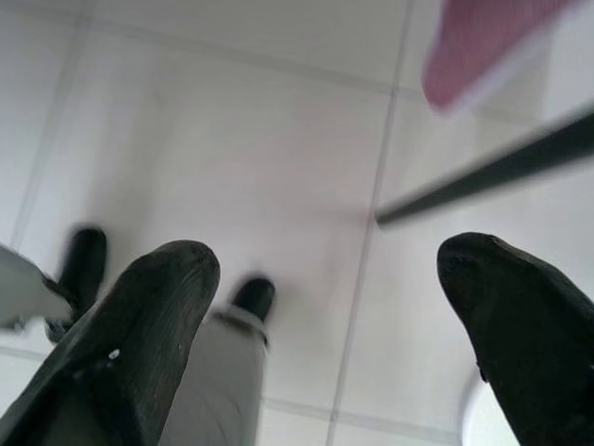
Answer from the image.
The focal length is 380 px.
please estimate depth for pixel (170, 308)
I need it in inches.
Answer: I'd estimate 2.9 in.
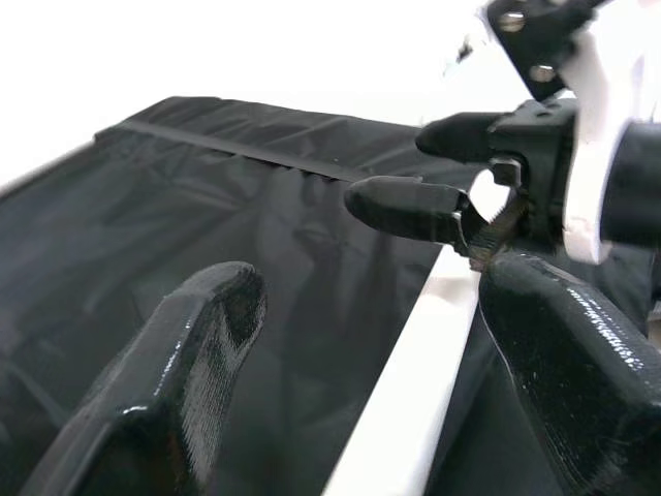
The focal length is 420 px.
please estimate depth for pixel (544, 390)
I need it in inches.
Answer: I'd estimate 2.9 in.
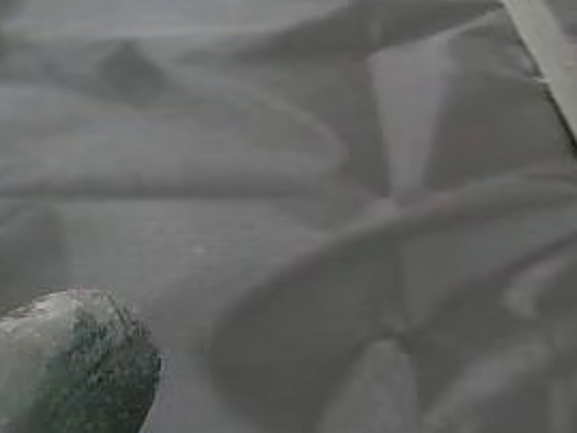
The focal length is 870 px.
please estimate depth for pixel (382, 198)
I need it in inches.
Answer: I'd estimate 9.9 in.
